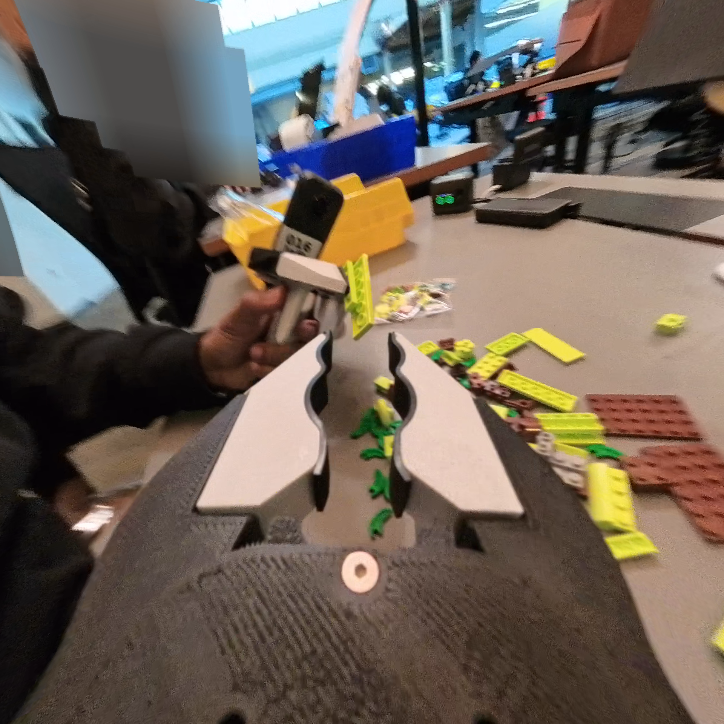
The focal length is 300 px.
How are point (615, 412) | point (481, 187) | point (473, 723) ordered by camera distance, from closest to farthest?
point (473, 723), point (615, 412), point (481, 187)

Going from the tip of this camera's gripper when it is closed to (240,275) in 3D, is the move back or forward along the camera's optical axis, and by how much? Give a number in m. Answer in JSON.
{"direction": "forward", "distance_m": 0.493}

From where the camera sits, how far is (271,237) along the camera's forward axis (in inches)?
17.60

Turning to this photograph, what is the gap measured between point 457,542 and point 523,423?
14.6 centimetres

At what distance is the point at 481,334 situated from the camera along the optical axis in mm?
290

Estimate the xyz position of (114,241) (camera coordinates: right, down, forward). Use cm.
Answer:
(-70.1, -34.1, 85.9)

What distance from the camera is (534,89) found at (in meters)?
1.754

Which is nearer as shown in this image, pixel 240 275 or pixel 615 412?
pixel 615 412

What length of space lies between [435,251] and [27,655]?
542 mm

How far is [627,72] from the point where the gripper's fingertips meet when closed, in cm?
35.5

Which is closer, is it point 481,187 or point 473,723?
point 473,723

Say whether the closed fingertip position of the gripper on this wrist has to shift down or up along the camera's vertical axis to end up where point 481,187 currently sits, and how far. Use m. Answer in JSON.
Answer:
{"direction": "up", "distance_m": 0.387}

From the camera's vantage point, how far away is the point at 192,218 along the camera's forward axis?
883 mm

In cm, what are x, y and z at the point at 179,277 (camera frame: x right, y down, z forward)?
(-57.6, -26.6, 96.0)

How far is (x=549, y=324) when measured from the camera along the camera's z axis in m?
0.275

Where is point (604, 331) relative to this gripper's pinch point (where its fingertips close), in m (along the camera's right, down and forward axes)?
(0.201, -0.011, 0.099)

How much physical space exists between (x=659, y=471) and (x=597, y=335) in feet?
0.434

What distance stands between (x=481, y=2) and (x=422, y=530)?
759.7 centimetres

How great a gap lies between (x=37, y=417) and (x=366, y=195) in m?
0.478

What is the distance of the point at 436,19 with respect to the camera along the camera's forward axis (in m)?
4.877

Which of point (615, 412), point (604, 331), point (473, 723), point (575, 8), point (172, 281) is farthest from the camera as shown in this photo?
point (575, 8)

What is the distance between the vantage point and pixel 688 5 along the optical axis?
0.231 m

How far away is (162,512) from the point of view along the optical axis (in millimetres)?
62

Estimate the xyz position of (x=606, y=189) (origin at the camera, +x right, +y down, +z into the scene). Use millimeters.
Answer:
(396, -279, 492)

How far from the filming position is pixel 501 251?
1.362 ft

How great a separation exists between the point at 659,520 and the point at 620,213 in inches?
17.14

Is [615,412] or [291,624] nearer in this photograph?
[291,624]
